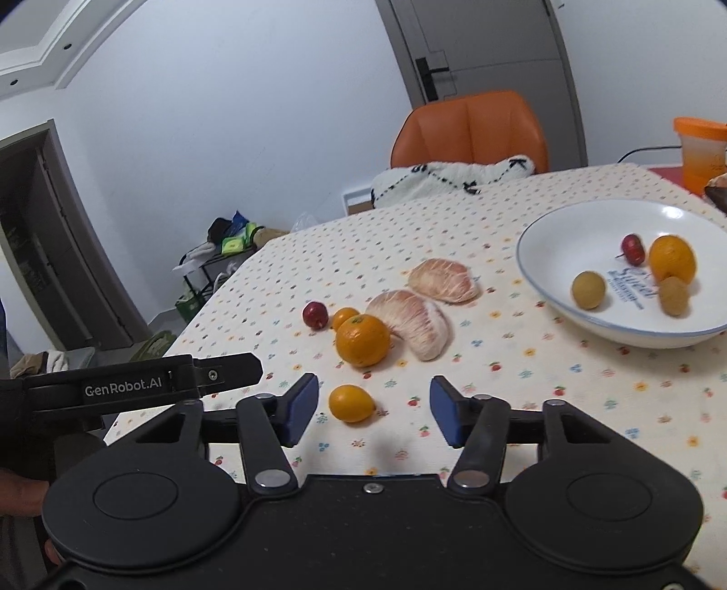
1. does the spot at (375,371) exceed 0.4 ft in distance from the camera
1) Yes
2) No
1)
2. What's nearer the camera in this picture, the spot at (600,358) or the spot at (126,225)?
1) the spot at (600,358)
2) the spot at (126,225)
1)
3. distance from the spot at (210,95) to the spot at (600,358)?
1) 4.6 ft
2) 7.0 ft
2)
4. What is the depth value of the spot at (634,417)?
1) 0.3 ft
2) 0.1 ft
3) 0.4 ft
3)
